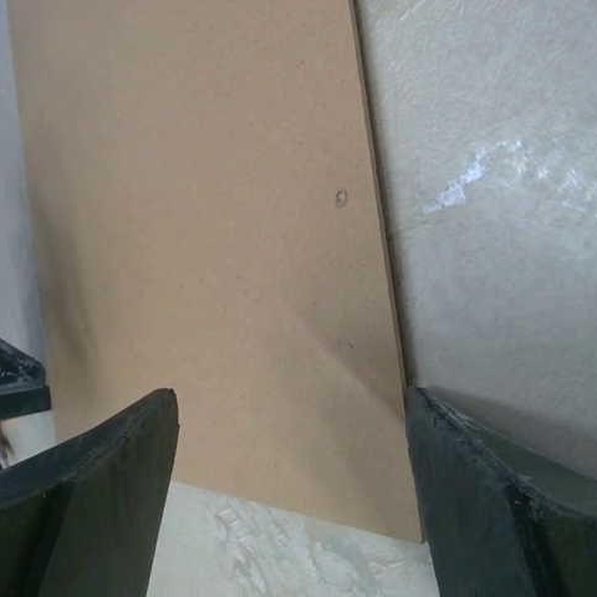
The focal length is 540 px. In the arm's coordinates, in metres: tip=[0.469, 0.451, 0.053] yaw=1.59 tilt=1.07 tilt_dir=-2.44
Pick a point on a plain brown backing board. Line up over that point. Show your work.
Plain brown backing board: pixel (195, 124)
Where the gripper would land: (359, 387)
Gap right in the picture ≈ -0.084 m
Gap up in the picture ≈ 0.095 m
Picture right, in the arm's axes = (cos(yaw), sin(yaw)) = (cos(1.59), sin(1.59)) = (-0.019, 1.000)
Picture up, in the arm's axes = (-sin(yaw), cos(yaw)) = (-1.000, -0.019)
Move = gap right × picture right + gap up × picture up = -0.084 × (-0.019, 1.000) + 0.095 × (-1.000, -0.019) = (-0.093, -0.086) m
New position = tip + move = (0.469, 0.451) + (-0.093, -0.086) = (0.376, 0.365) m
Distance to move = √((-0.093)² + (-0.086)²) = 0.127 m
Lined up to begin with (within 0.02 m)? 0.127 ≥ 0.02, so no
